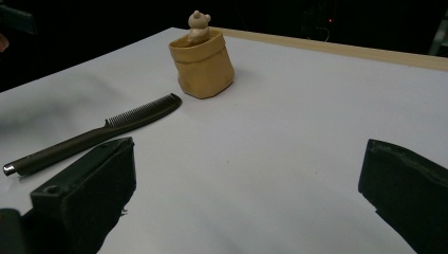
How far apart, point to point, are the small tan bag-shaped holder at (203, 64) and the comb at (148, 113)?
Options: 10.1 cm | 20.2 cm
10.1 cm
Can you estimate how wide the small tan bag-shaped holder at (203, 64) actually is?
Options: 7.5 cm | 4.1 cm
7.5 cm
